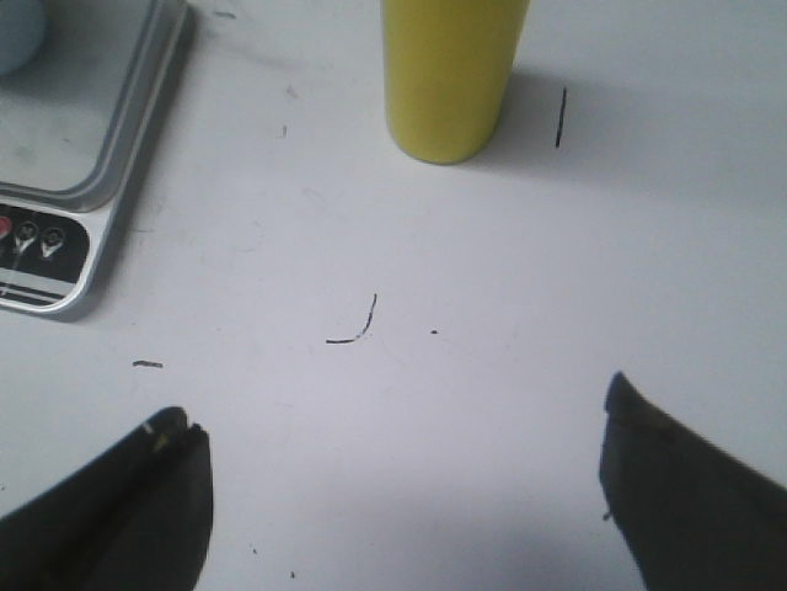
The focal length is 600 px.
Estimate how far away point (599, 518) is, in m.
0.285
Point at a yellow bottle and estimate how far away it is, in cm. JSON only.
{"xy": [449, 48], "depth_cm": 23.5}
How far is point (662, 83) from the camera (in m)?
0.354
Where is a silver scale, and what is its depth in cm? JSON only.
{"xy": [78, 105], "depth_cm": 31.2}
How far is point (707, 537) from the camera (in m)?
0.081
